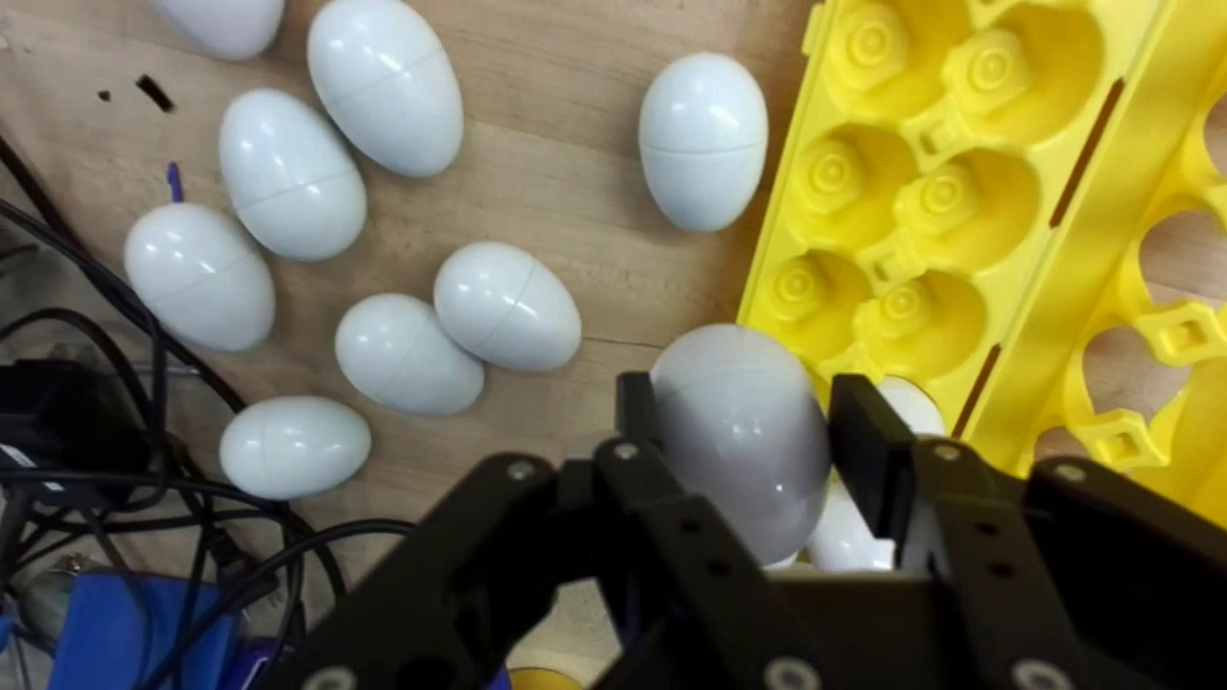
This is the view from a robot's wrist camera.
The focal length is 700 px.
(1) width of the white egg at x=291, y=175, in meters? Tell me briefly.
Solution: 0.043 meters or so.
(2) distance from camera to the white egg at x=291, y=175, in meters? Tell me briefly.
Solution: Approximately 0.242 meters.
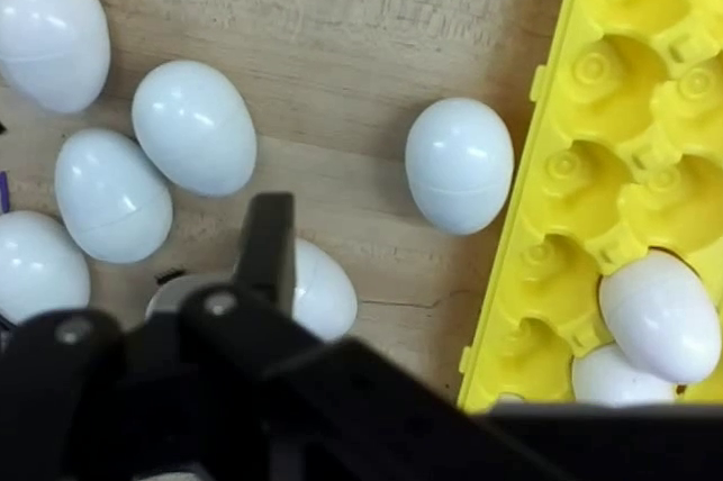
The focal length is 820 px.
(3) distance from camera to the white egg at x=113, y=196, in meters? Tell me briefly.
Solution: Approximately 0.342 meters.
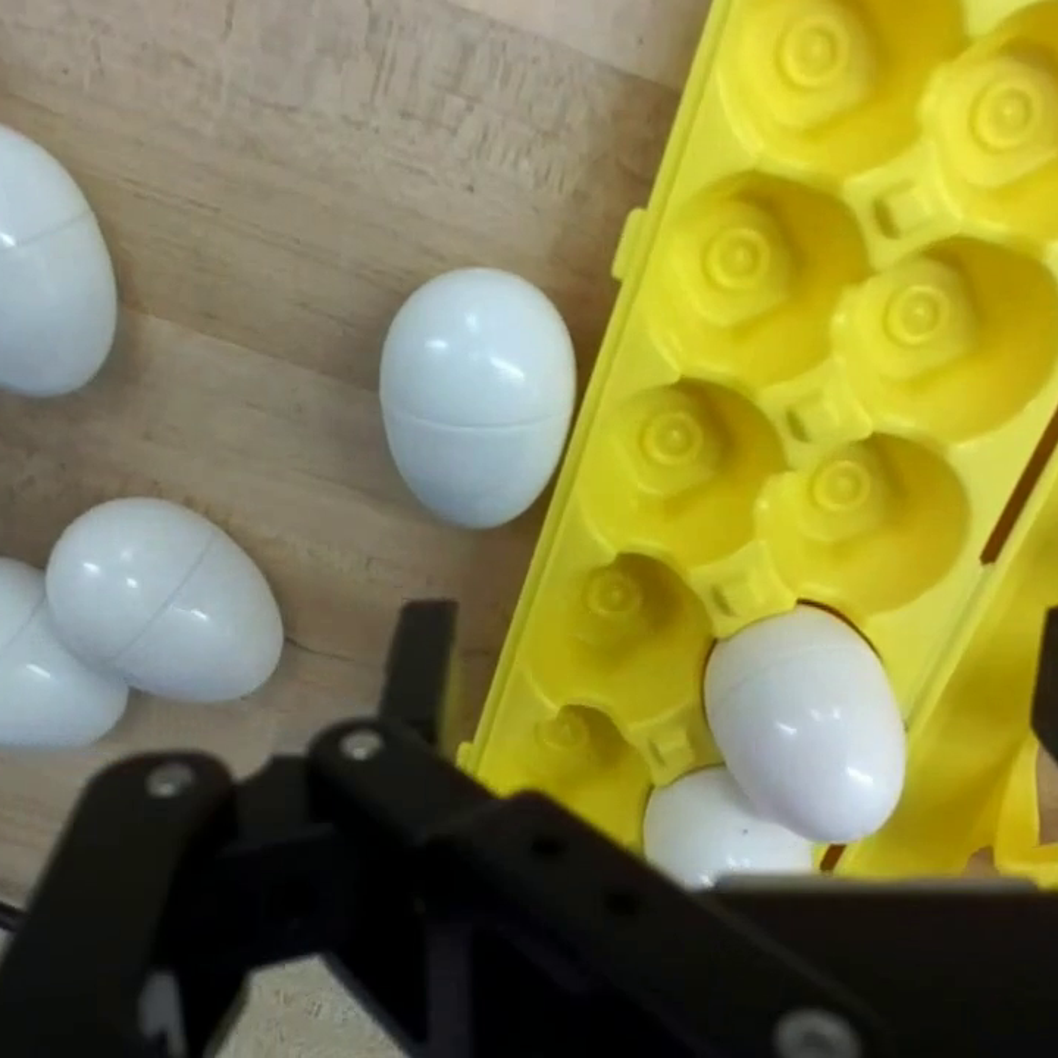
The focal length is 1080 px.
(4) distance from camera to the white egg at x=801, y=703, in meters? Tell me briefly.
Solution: Approximately 0.252 meters.
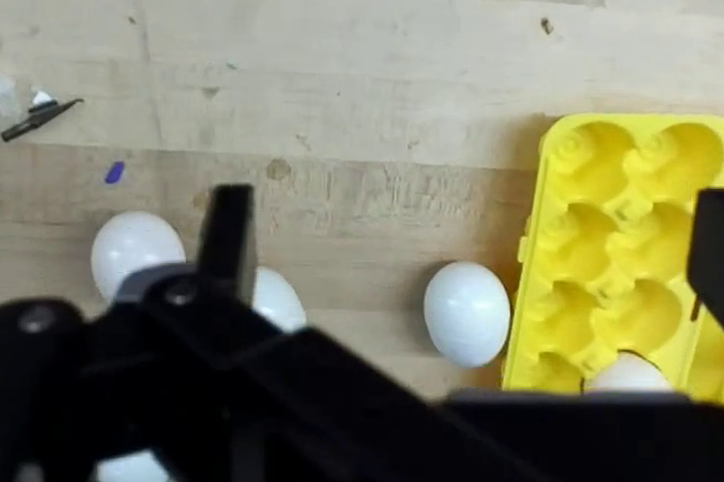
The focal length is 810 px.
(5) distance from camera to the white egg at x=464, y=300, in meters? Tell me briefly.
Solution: Approximately 0.420 meters.
